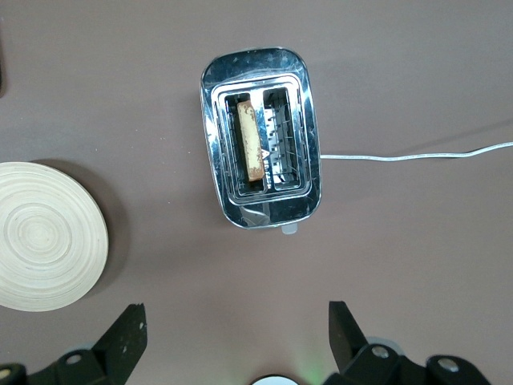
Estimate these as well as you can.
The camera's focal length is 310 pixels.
Tell me the sideways offset of the toaster at (256, 64) relative to the end effector. No need to be exact.
Answer: Right 1 centimetre.
what depth is the toaster at (256, 64) at
No need to be exact.
Answer: 41 centimetres.
Using the camera on my hand, how far up or down is the toaster at (256, 64) from where I point? No need to be exact.
Answer: Up 20 centimetres.
